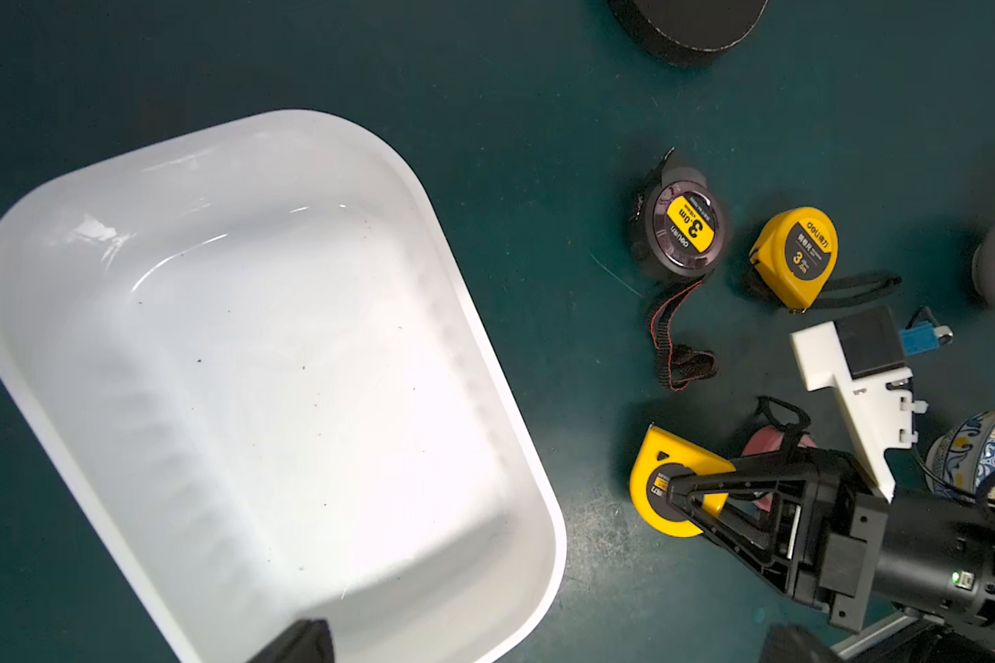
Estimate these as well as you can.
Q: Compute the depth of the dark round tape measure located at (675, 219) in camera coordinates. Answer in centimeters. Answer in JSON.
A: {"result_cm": 26.9}
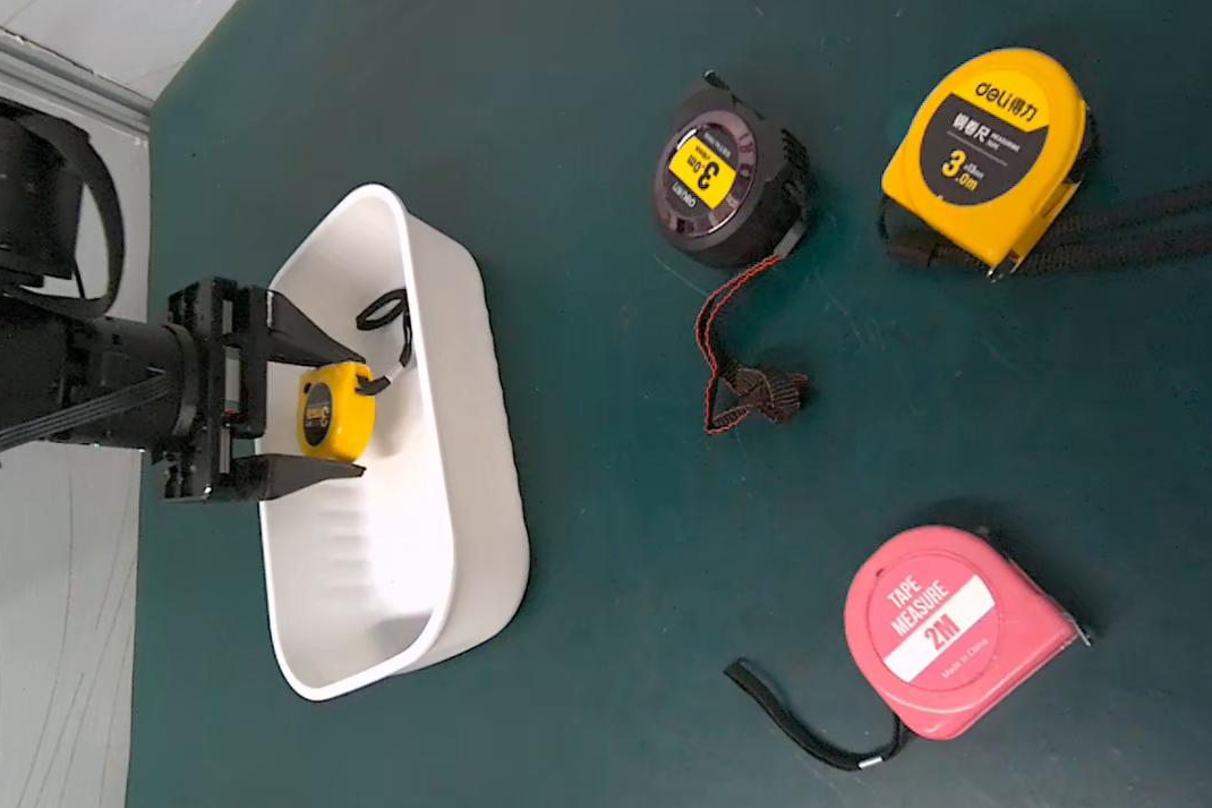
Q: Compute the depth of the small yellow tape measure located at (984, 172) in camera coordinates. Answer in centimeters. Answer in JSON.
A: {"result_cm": 24.9}
